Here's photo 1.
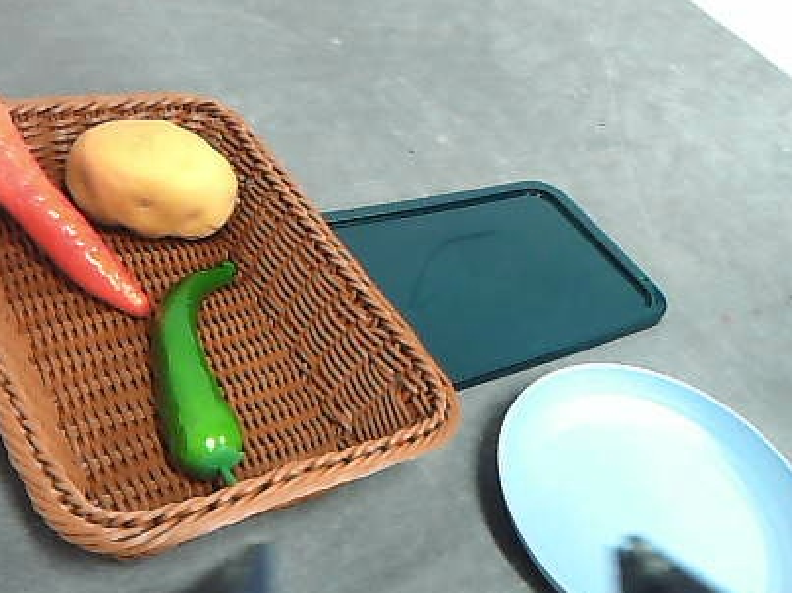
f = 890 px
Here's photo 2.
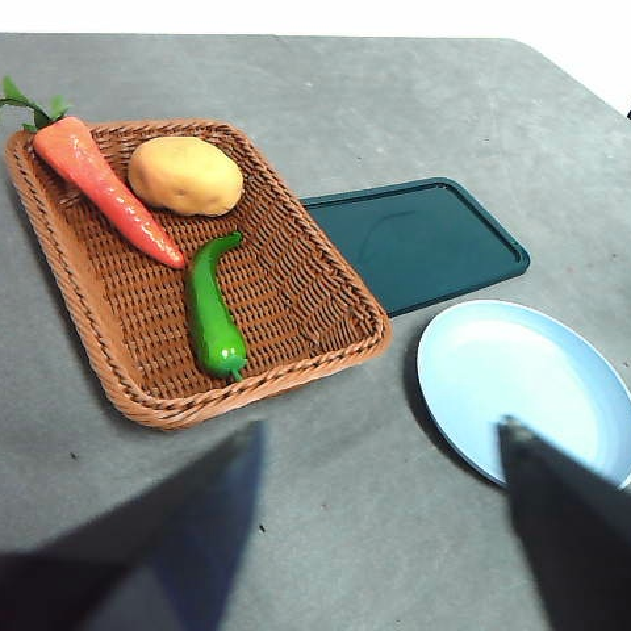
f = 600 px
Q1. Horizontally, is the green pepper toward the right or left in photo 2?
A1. Left.

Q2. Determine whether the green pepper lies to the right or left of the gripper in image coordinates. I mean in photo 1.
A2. Left.

